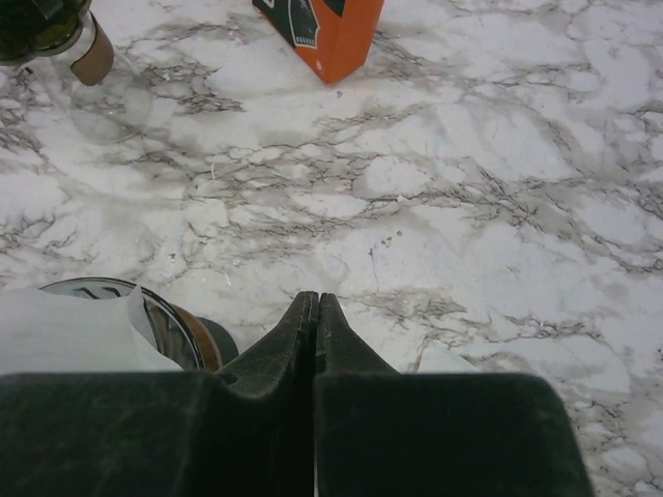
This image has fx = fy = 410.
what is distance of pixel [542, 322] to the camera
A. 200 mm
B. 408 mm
B.
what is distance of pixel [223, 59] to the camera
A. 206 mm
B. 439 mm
B.
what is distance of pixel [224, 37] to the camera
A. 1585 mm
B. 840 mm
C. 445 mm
C.
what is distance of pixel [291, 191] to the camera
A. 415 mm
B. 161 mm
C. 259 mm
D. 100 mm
A.
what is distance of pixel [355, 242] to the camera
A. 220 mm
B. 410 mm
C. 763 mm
B.
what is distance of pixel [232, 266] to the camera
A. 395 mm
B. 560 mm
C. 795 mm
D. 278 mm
A.
